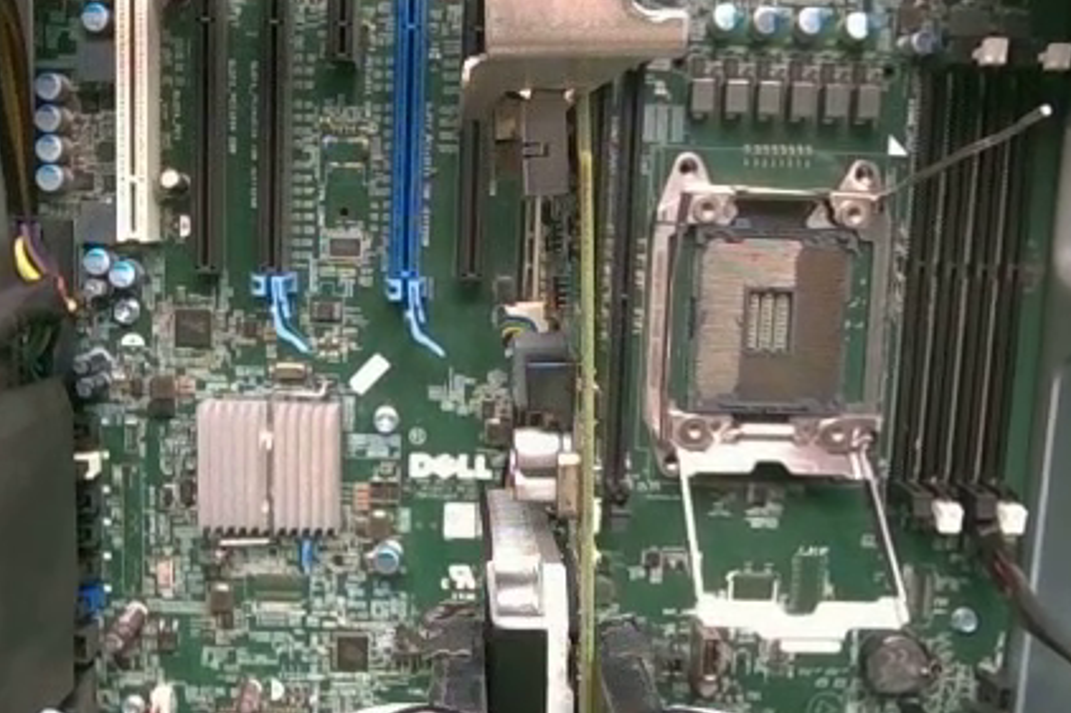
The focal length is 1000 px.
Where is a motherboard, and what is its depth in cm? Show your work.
Position in the image: (354, 280)
Edge pixels: (82, 252), (1042, 263)
Size in the image = sqrt((1042 - 82)^2 + (263 - 252)^2) = 960 px
Real size ≈ 30.5 cm
Distance from the camera = focal length * real size / size in the image = 1000 * 30.5 / 960 = 31.8 cm
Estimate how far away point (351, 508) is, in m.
0.324
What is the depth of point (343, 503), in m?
0.324
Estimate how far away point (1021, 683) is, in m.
0.332
